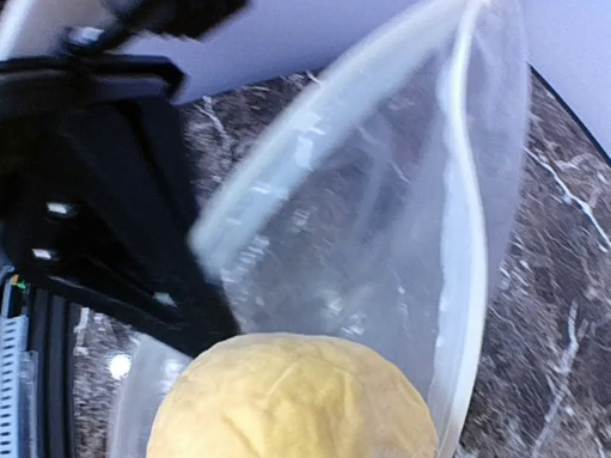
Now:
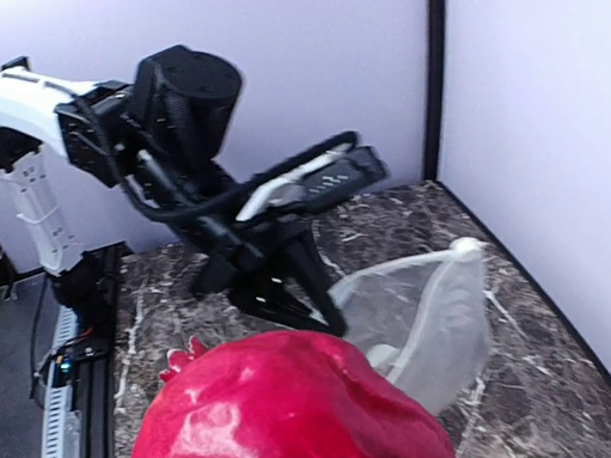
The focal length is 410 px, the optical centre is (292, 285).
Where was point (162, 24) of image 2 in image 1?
out of view
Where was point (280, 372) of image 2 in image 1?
moved
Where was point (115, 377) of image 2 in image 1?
[76, 302]
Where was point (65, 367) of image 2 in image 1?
[23, 288]
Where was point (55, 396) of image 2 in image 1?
[9, 329]
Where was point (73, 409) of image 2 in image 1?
[28, 349]
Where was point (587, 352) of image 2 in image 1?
out of view
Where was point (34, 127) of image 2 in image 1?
out of view
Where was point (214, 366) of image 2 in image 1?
moved
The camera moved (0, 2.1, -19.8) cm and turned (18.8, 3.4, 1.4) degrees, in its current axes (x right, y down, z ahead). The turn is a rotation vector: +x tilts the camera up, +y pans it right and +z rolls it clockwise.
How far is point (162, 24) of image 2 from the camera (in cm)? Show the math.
In image 1: out of view, so can't triangulate
Estimated depth ~ 58.5 cm
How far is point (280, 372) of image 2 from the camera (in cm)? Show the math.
In image 1: it moved, so can't triangulate
Estimated depth ~ 6.8 cm
